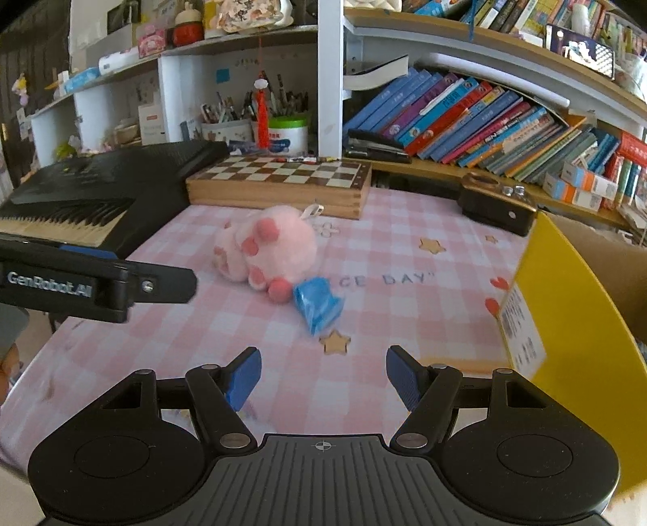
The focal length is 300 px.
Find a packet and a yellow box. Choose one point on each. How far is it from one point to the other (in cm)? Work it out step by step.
Packet: pixel (318, 304), depth ≈ 25.2 cm
Yellow box: pixel (566, 319), depth ≈ 15.0 cm
Difference in the image plane ≈ 16.4 cm
Depth difference = 25.2 - 15.0 = 10.2 cm
Total distance = sqrt(difference in the image plane^2 + depth difference^2) = sqrt(16.4^2 + 10.2^2) = 19.3 cm
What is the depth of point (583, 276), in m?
0.14
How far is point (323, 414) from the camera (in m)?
0.19
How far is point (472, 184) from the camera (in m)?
0.42
